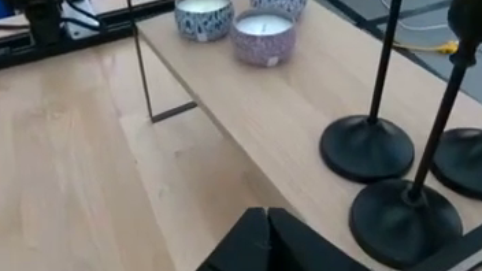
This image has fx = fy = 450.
Q1. Tell me the width of the purple-patterned round candle tin at 264,32 in the real world.
[A] 3.1cm
[B] 5.9cm
A1. B

Q2. Range to the purple-patterned round candle tin at 264,32?
[A] 62.7cm
[B] 42.3cm
A2. B

